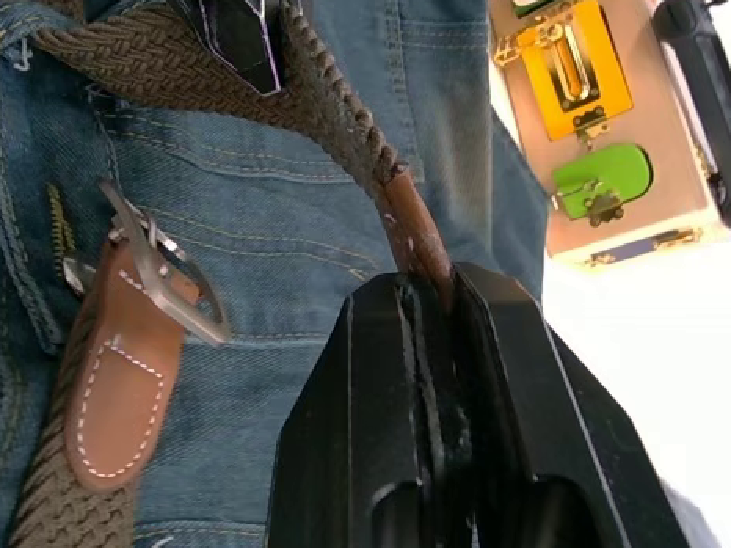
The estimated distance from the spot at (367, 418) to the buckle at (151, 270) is 11.0 cm.
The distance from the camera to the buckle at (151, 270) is 15.6 cm.
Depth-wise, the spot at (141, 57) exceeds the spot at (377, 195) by 6.4 cm.
